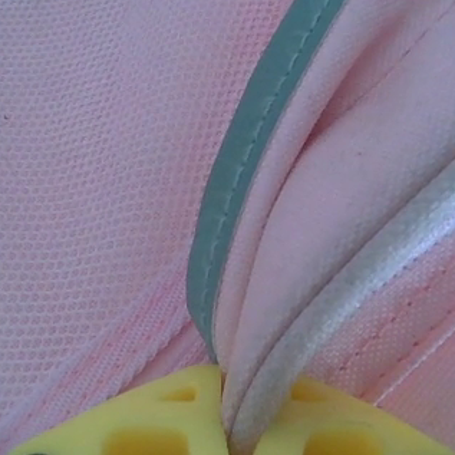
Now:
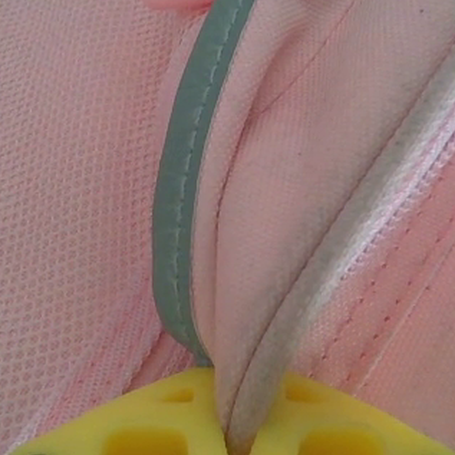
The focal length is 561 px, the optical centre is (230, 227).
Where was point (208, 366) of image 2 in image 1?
moved
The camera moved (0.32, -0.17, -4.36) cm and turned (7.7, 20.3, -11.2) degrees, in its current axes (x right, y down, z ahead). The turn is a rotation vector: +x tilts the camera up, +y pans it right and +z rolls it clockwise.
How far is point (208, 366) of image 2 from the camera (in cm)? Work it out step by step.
In image 1: it moved, so can't triangulate
Depth by eye ≈ 8.9 cm
